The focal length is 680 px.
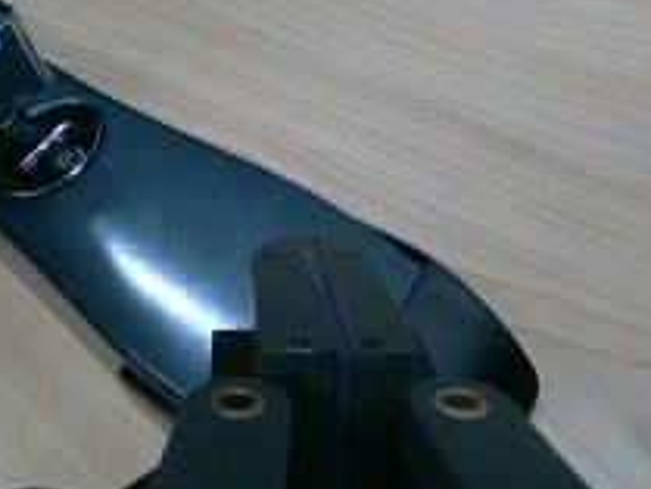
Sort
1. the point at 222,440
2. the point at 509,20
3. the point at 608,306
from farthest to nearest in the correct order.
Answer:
the point at 509,20
the point at 608,306
the point at 222,440

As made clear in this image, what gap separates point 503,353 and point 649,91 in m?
0.089

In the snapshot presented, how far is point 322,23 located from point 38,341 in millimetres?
108

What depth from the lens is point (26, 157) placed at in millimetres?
140

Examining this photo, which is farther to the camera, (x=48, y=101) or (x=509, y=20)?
(x=509, y=20)

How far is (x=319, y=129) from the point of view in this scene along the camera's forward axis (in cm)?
16.0

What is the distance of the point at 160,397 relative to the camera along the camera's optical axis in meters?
0.105

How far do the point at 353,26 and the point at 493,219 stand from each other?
6.9 centimetres

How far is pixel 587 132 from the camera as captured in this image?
0.153m

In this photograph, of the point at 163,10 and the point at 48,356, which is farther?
the point at 163,10

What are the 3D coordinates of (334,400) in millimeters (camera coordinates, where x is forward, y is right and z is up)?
(73, 1, -17)

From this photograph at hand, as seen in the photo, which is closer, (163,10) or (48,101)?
(48,101)

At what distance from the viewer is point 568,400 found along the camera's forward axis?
0.396ft

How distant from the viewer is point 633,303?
13.0cm

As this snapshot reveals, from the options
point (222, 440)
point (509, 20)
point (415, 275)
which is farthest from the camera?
point (509, 20)

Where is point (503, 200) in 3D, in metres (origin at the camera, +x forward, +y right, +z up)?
(0.145, 0.036, 0.009)

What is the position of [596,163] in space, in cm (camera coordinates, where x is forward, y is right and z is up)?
(14.8, 5.5, 1.7)

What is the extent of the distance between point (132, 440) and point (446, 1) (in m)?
0.133

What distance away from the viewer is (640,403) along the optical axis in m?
0.120

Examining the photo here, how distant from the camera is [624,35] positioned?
0.167 metres

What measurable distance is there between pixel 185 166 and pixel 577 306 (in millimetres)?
80

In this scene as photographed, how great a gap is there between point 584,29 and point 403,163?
5.8 cm

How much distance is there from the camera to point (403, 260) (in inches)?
4.15
